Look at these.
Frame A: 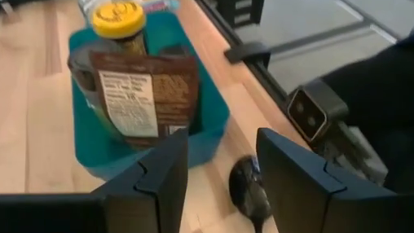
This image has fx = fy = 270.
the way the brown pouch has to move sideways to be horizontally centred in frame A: right.
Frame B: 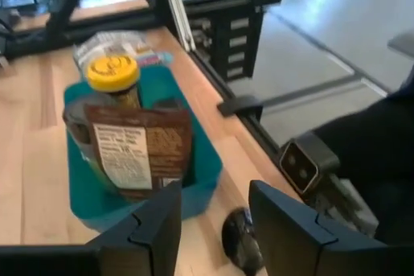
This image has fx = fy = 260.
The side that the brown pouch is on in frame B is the left.
